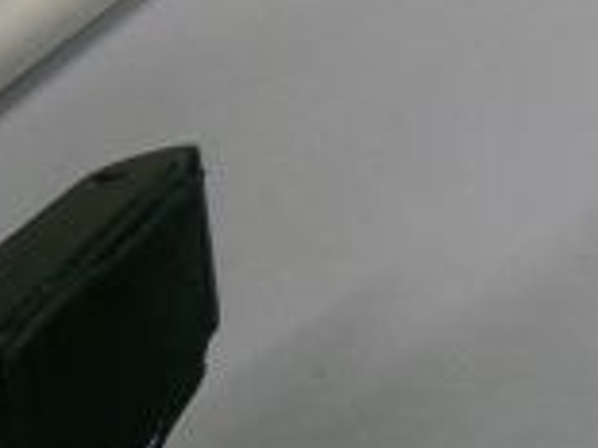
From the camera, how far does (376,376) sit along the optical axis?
13.1 cm

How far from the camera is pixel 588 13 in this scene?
0.536 feet

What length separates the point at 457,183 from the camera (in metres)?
0.146

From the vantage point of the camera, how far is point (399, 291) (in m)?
0.137

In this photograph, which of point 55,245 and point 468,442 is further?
point 468,442

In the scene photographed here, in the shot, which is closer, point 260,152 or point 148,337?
point 148,337

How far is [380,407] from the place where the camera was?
129 mm

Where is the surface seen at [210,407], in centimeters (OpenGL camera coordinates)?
(-1.2, -2.6, -13.0)

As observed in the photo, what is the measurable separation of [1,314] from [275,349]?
69 millimetres

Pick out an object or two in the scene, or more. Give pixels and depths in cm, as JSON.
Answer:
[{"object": "stick", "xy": [1, 28], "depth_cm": 15.4}]

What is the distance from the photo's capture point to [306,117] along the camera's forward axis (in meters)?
0.155

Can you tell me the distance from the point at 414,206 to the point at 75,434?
8.1 centimetres

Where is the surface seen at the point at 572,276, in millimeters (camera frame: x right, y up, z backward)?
(46, -9, -136)

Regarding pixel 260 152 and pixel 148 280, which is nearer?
pixel 148 280

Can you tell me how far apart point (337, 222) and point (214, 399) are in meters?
0.034

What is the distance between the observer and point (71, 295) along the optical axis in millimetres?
73

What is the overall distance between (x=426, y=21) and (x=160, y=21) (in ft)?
0.168

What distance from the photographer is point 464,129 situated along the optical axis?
15.1 centimetres
